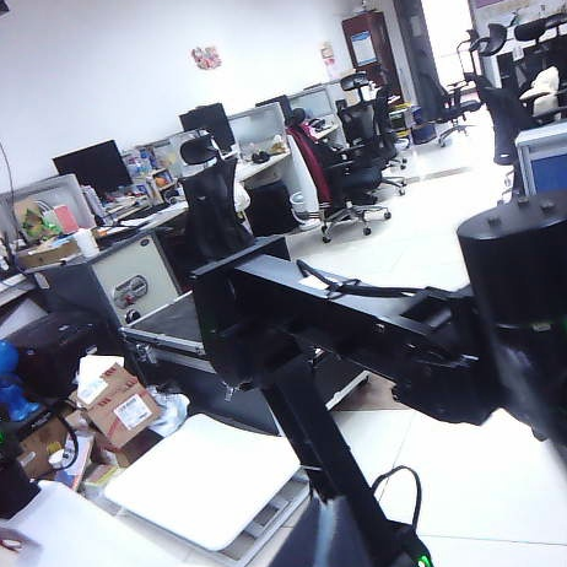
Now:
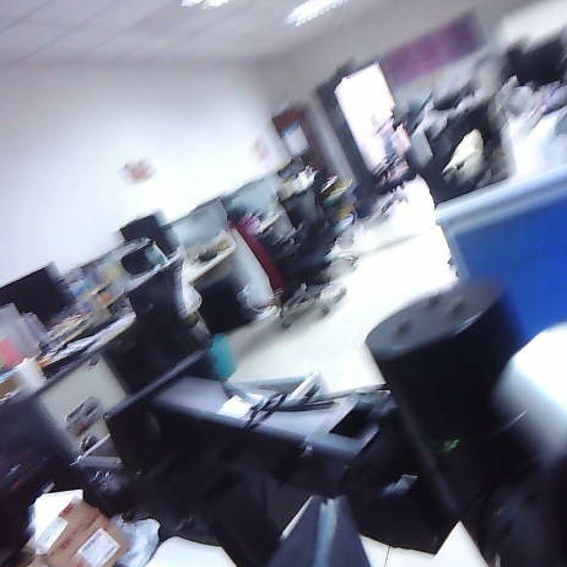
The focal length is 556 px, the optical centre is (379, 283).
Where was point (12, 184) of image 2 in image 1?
[82, 56]
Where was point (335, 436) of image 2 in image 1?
[405, 319]
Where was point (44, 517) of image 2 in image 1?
[87, 375]
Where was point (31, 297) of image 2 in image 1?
[90, 171]
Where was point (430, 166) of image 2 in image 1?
[499, 97]
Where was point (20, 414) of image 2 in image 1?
[72, 279]
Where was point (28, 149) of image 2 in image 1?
[100, 21]
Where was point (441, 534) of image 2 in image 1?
[488, 412]
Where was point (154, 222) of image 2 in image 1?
[212, 116]
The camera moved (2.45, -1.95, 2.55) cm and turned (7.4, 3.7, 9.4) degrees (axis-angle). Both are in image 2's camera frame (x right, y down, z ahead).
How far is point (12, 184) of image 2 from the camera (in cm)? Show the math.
Same point in image 1: (82, 56)
Lens distortion: small
Without the rotation = (82, 56) rotated by (-7.4, -3.7, -9.4) degrees = (19, 182)
Parallax in x = 19 - 12 = 7 px, too small to triangulate
Depth ≈ 350.0 cm
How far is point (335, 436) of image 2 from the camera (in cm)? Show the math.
Same point in image 1: (405, 319)
Lens distortion: small
Without the rotation = (405, 319) rotated by (-7.4, -3.7, -9.4) degrees = (381, 390)
Parallax in x = 381 - 335 = 46 px
Pixels from centre = 381 - 379 = 2 px
Depth = (focal length * move right - pixels from centre * move ahead) / parallax = (556 * 2.45 - 2 * 2.55) / 46 = (1362.2 - 5.1) / 46 = 1357.1 / 46 = 29.5 cm
